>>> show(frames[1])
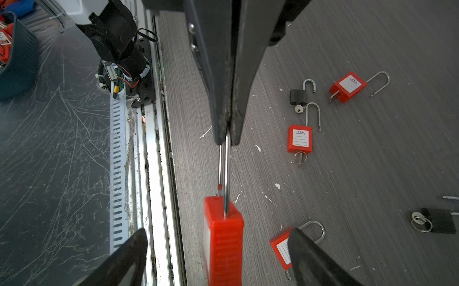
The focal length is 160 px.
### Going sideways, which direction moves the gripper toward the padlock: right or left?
right

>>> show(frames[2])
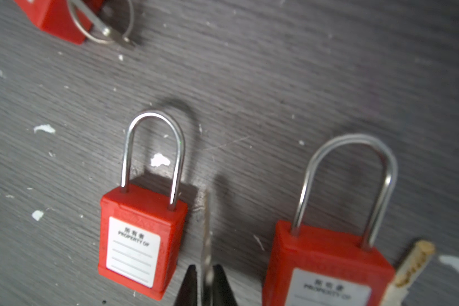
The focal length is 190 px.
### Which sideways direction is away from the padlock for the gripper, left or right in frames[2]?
right

